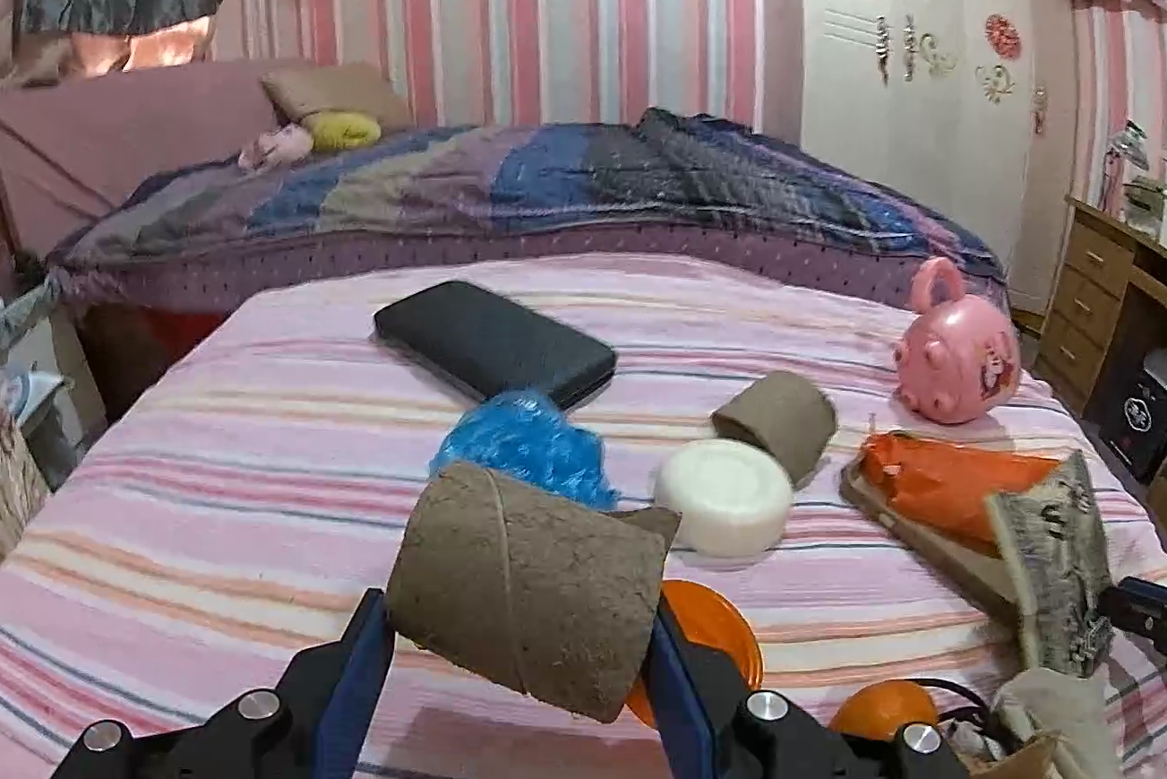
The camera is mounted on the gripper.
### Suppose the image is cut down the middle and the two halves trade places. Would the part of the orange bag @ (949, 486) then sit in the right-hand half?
no

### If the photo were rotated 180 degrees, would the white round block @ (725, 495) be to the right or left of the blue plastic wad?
left

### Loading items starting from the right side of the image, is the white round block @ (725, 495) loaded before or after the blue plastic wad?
before

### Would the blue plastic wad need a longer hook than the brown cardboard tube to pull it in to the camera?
yes

